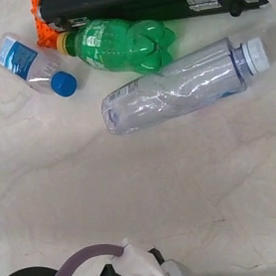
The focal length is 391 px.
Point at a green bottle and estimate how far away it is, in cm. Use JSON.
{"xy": [119, 45], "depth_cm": 43.7}
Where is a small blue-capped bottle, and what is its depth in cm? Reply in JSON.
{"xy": [30, 64], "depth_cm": 51.6}
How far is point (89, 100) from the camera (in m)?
0.52
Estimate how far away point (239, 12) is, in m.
0.40
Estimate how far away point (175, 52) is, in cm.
45.7
